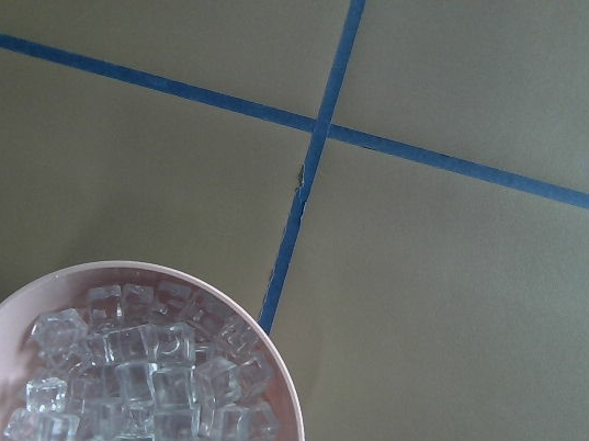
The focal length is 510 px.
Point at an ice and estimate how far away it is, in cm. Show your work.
Location: (45, 395)
Edges: (26, 394), (65, 394)
Span in the image = 65 − 26 = 39 px
Real span ≈ 2.3 cm
Depth = focal length × real span ÷ span in the image = 510 × 2.3 ÷ 39 = 30.1 cm
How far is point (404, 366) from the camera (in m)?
0.366
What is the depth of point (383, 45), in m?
0.359
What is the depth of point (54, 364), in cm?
32.1
